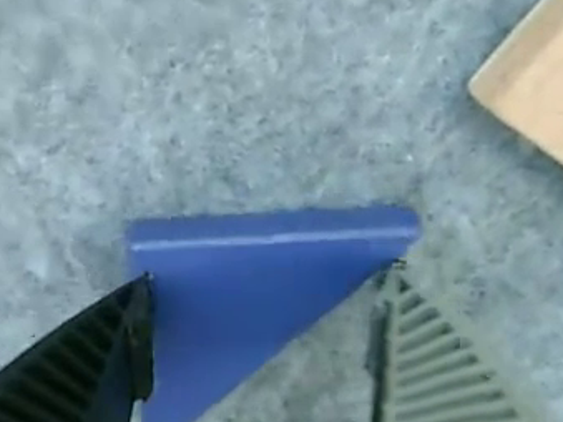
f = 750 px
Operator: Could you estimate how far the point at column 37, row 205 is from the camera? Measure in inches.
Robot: 4.5 in
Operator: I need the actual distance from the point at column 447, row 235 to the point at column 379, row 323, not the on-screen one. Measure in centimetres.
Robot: 2.7 cm
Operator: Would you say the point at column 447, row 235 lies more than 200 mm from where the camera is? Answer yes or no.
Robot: no
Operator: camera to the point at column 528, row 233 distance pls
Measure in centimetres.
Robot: 14.0 cm
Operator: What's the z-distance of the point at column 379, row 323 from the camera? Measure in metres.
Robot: 0.117 m
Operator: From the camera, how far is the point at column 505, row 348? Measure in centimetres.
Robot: 15.5 cm
